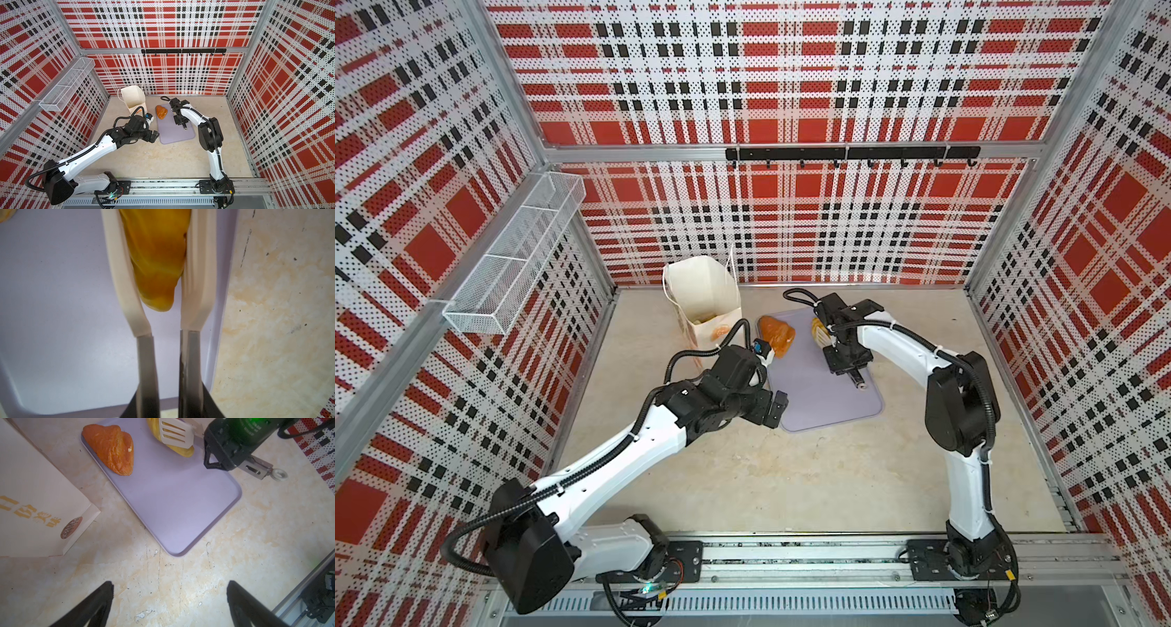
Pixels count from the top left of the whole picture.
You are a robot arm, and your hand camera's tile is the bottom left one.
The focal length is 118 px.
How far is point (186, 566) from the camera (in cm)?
26.9
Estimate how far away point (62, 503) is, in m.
0.17
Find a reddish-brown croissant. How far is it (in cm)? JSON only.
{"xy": [112, 448], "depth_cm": 25.7}
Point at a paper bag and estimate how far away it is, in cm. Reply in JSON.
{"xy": [32, 490], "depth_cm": 12.7}
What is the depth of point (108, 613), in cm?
9.7
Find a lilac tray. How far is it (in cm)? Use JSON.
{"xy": [172, 499], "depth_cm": 29.6}
